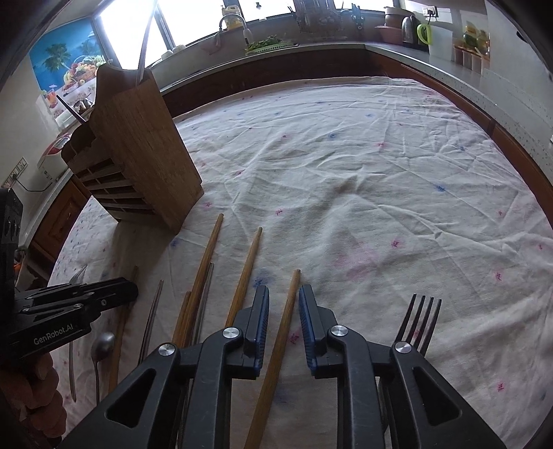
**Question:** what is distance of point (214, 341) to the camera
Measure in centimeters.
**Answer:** approx. 7.3cm

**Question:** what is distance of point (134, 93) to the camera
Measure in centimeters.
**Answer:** approx. 10.4cm

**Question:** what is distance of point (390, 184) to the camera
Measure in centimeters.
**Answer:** approx. 16.1cm

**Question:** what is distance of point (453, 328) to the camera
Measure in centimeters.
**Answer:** approx. 8.7cm

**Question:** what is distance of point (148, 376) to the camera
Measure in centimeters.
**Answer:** approx. 5.2cm

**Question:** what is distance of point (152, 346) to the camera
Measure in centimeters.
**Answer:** approx. 12.3cm

